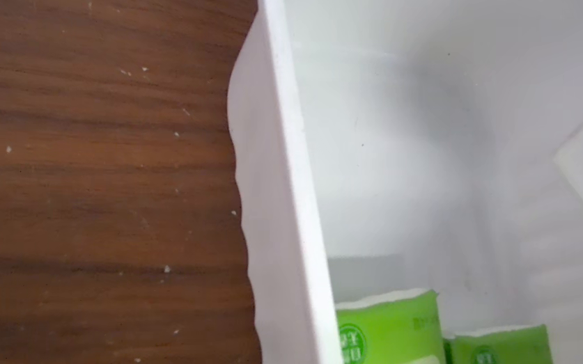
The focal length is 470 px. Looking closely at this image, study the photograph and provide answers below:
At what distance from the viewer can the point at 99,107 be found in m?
0.156

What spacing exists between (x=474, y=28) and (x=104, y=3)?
0.148m

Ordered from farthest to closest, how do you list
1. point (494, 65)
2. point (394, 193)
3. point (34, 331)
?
point (494, 65)
point (394, 193)
point (34, 331)

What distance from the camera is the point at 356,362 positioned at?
134mm

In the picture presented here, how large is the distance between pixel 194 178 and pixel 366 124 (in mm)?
78

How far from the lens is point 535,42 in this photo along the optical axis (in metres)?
0.203

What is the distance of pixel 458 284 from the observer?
0.658 feet

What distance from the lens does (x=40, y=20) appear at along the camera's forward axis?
0.156 metres

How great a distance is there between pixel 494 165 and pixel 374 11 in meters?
0.093

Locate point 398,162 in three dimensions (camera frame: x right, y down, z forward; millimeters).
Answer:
(47, -7, 203)

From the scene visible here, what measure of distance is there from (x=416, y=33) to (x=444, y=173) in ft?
0.195

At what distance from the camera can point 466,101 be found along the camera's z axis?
232 mm

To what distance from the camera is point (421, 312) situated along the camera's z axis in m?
0.151

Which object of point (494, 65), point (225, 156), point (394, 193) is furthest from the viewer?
point (494, 65)

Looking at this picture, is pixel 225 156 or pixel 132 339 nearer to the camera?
pixel 132 339

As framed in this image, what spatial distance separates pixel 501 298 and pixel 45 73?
0.653 feet

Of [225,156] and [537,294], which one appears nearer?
[225,156]

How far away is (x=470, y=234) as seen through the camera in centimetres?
21.1

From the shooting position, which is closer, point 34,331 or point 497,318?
point 34,331

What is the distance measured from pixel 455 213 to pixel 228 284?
111 mm

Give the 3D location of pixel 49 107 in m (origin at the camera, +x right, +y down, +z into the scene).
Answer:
(-0.073, -0.020, 0.150)

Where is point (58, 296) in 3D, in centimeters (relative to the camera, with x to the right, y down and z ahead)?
(-6.6, 3.1, 13.6)

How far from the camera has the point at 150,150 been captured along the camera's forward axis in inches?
6.28
